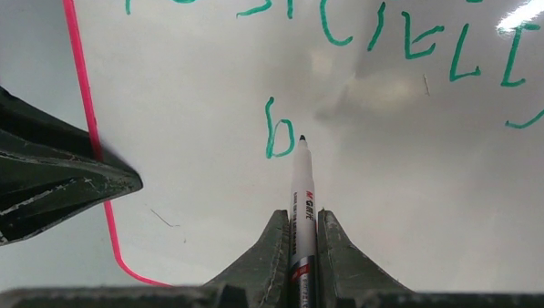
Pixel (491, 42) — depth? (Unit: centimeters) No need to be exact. ~16 cm
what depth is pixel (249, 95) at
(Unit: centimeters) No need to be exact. ~21 cm
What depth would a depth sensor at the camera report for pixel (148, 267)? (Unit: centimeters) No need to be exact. ~32 cm
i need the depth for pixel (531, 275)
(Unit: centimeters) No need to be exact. ~23 cm
